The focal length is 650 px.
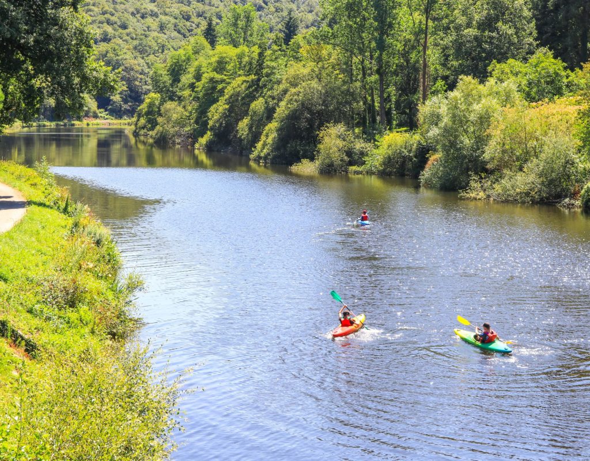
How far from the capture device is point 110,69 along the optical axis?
36219mm

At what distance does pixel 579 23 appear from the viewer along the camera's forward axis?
3098 inches

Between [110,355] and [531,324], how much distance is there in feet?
51.3

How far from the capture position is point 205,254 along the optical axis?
116 ft

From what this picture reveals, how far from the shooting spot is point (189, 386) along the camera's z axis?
62.6 feet

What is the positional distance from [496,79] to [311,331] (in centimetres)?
5031

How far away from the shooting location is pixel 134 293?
2762cm

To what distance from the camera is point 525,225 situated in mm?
43656

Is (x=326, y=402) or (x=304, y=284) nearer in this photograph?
(x=326, y=402)

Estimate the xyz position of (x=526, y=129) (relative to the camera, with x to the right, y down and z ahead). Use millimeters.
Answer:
(19969, -8658, 55906)

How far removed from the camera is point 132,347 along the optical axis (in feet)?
69.2

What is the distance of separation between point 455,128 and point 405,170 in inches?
560

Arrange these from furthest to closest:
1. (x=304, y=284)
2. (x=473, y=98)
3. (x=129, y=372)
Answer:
(x=473, y=98) → (x=304, y=284) → (x=129, y=372)

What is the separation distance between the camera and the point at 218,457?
15164mm

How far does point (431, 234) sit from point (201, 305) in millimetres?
18888

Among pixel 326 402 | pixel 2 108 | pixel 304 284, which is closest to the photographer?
pixel 326 402

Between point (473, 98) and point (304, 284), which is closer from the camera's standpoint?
point (304, 284)

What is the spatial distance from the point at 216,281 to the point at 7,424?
18643 mm

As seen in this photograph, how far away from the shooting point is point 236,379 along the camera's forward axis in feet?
64.5

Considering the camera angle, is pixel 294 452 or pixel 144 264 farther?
pixel 144 264

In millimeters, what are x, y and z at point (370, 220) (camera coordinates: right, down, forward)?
(5302, -665, 45438)

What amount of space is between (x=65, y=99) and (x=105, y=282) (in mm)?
13665

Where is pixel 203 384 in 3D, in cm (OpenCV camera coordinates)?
(-271, 456, 1928)
